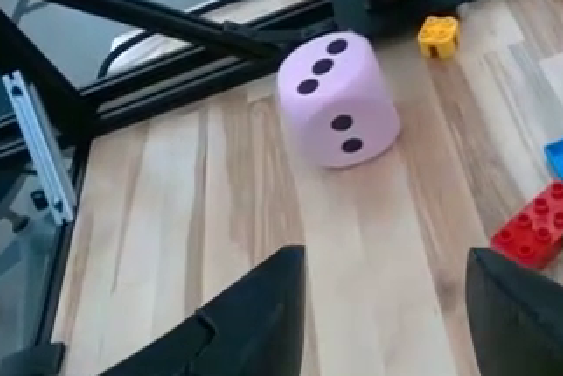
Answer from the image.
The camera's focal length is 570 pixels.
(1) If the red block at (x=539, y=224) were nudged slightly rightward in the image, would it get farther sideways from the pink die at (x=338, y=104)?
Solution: Yes.
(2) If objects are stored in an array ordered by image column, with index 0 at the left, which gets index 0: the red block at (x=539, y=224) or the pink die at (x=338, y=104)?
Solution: The pink die.
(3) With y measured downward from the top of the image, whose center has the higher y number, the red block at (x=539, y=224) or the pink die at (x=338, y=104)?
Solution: The red block.
